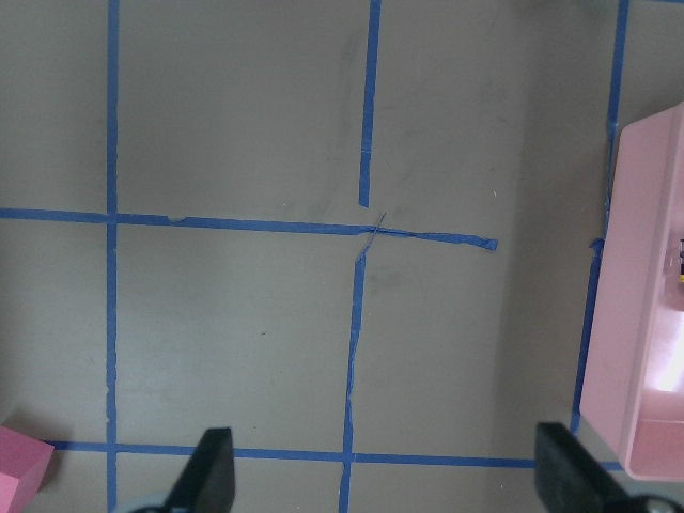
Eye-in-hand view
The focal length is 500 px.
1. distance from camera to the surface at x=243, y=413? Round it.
0.50 m
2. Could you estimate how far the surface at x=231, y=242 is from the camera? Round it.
0.48 m
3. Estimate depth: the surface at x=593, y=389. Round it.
0.48 m
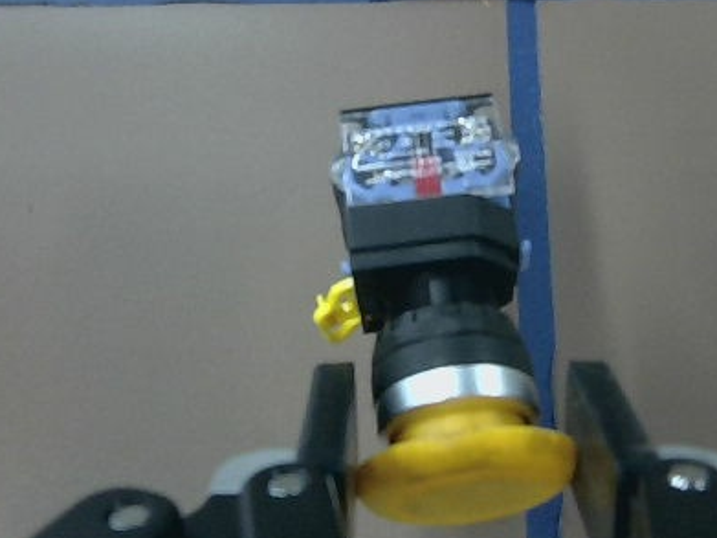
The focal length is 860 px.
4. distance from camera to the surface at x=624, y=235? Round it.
0.24 m
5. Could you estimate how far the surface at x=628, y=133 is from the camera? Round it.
0.25 m
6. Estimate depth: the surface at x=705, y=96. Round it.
0.25 m
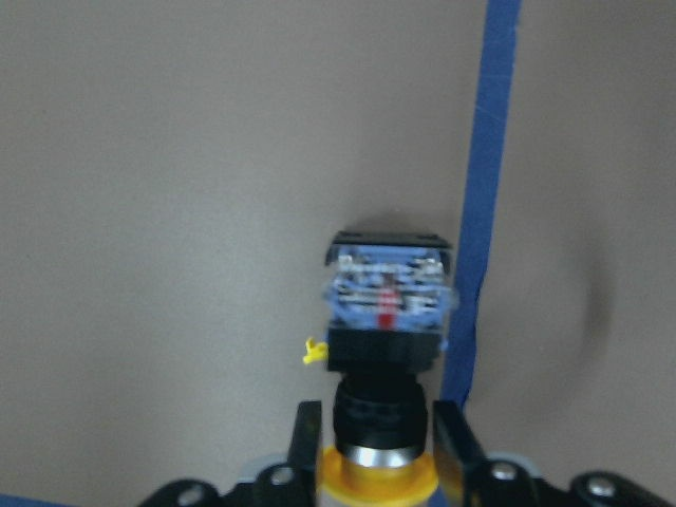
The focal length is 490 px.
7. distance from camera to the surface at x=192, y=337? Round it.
0.17 m
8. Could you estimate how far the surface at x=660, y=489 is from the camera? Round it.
0.16 m
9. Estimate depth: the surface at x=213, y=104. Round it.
0.16 m
